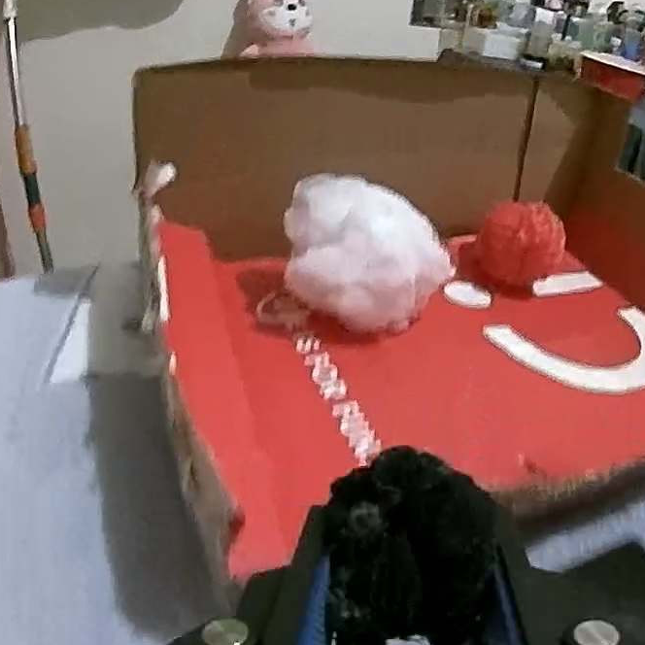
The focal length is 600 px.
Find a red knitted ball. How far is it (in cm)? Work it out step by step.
Pixel: (520, 243)
Edges: (475, 243), (563, 246)
Apparent size = sqrt((563 - 475)^2 + (246 - 243)^2) = 88 px
True size: about 6.1 cm
Depth = focal length * true size / apparent size = 600 * 6.1 / 88 = 41.6 cm
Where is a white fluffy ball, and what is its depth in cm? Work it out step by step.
Pixel: (357, 266)
Edges: (285, 214), (433, 293)
Apparent size = sqrt((433 - 285)^2 + (293 - 214)^2) = 168 px
True size: about 9.4 cm
Depth = focal length * true size / apparent size = 600 * 9.4 / 168 = 33.6 cm
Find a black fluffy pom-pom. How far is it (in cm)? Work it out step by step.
Pixel: (407, 550)
Edges: (324, 552), (498, 545)
Apparent size = sqrt((498 - 324)^2 + (552 - 545)^2) = 174 px
True size: about 2.9 cm
Depth = focal length * true size / apparent size = 600 * 2.9 / 174 = 10.0 cm
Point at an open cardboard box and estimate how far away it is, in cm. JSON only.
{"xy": [329, 127], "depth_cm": 35.9}
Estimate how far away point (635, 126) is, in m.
0.88
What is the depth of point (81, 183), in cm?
112.3
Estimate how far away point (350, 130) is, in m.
0.37
